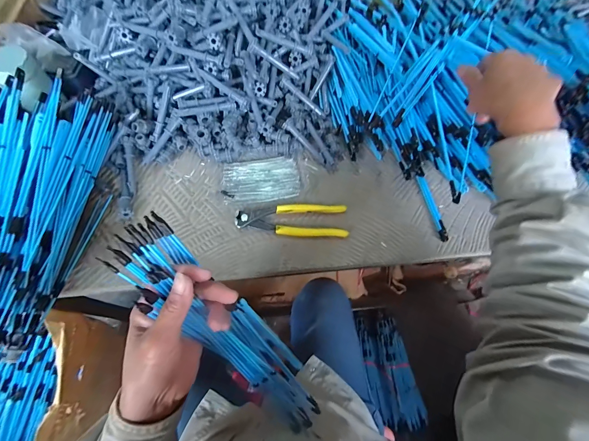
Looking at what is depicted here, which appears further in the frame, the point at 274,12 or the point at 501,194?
the point at 274,12

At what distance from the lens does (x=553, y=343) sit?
23.3 cm

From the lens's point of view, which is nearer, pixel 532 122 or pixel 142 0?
pixel 532 122

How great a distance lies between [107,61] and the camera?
0.485 meters

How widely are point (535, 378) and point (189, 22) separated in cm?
60.1

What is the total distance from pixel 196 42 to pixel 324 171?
0.955ft

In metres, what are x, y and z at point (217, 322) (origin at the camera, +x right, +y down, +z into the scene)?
(-0.067, 0.089, 0.253)

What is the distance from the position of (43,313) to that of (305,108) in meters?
0.481

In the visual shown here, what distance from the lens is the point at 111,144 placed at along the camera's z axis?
18.05 inches

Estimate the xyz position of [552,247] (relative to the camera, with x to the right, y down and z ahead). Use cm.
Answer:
(22.5, 2.4, 25.4)

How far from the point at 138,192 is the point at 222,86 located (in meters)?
0.217

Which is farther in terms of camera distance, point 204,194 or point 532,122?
point 204,194

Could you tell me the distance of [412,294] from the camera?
39.39 inches

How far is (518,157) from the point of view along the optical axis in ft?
0.914

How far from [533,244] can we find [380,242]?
0.190m

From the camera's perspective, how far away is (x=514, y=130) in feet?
0.952

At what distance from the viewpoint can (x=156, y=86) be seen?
18.18 inches

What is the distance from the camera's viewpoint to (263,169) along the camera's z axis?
481mm

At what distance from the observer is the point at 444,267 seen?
3.145ft

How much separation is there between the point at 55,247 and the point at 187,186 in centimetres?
18.9

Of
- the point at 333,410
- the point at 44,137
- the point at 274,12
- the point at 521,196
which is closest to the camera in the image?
the point at 521,196

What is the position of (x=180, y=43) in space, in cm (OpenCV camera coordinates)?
(-18.4, -28.6, 46.9)

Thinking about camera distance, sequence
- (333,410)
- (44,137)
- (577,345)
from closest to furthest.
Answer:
(577,345) < (44,137) < (333,410)
